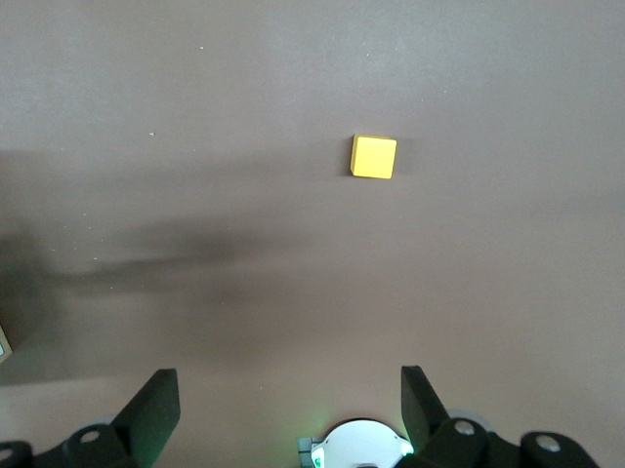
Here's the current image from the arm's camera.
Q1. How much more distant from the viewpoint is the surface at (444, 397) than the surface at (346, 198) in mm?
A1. 120

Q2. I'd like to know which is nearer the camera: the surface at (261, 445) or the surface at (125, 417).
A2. surface at (125, 417)

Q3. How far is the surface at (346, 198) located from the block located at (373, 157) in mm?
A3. 84

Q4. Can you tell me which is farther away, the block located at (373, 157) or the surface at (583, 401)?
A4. surface at (583, 401)

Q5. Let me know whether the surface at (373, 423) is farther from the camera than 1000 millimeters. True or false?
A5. False.

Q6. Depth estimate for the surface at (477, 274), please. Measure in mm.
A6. 583

